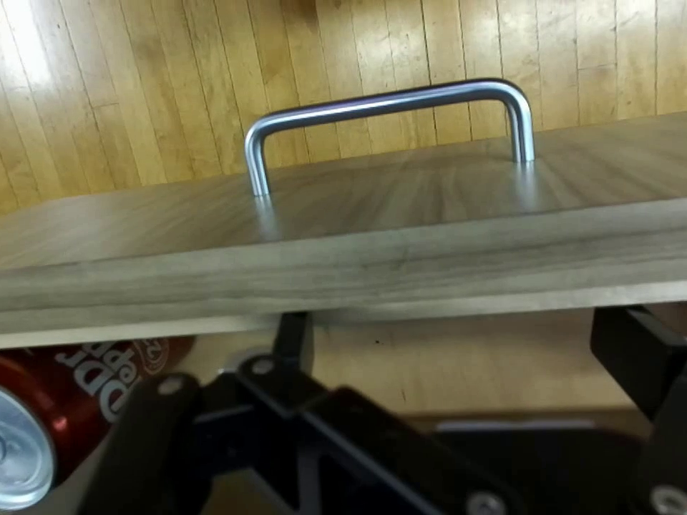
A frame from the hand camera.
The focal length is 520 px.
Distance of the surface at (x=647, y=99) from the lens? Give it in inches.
32.1 in
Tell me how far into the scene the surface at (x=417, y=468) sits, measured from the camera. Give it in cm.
7.6 cm
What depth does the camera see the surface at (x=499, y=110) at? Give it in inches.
33.9 in
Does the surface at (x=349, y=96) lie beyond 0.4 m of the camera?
Yes
